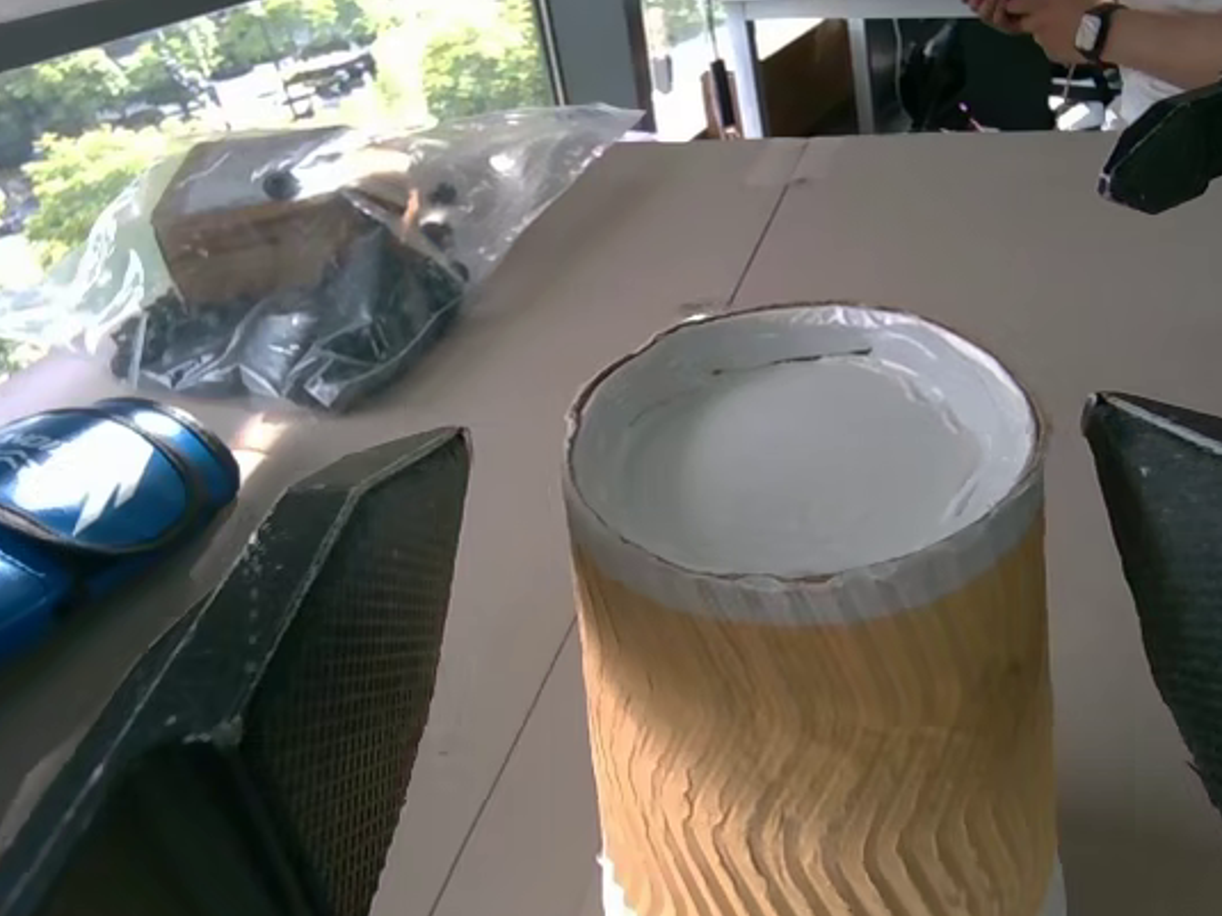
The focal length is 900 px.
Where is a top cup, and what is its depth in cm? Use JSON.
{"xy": [807, 624], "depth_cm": 8.3}
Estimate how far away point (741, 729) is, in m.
0.09
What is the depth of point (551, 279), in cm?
54.7
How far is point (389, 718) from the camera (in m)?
0.07
